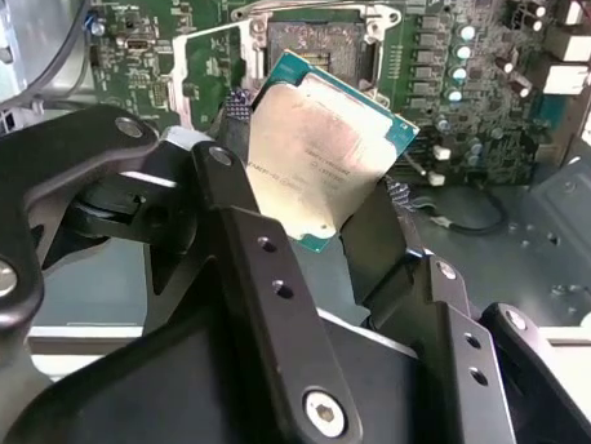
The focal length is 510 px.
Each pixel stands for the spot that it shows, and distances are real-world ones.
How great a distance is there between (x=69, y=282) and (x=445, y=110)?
0.847 ft

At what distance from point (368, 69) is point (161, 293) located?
260 mm

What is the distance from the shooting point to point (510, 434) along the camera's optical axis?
7.9cm

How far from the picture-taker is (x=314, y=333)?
75 millimetres

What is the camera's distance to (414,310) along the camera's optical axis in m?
0.11

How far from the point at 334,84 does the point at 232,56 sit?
0.657ft

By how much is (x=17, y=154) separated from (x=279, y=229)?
46mm

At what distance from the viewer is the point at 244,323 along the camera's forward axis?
0.07m

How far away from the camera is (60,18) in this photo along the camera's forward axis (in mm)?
311

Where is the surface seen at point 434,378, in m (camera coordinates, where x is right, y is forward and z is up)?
(0.023, 0.088, -0.026)

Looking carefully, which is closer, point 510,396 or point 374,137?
point 510,396

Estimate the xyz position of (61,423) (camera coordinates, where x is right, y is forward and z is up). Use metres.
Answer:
(-0.025, 0.053, -0.021)

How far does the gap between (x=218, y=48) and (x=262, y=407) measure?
0.29 m

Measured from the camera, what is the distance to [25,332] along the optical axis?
0.06m

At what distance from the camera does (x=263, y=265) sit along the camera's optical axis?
8.2cm

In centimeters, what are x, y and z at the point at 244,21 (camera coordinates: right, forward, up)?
(-3.0, 29.7, 11.9)

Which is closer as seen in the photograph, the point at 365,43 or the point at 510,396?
the point at 510,396

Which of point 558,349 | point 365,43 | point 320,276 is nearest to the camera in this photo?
point 558,349

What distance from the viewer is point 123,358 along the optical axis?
0.07m

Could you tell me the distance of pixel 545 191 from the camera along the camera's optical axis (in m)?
0.32

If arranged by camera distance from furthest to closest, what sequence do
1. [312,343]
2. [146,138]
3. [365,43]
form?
[365,43]
[146,138]
[312,343]

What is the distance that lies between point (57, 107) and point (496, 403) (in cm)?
34.8

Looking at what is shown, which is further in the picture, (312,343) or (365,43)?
(365,43)
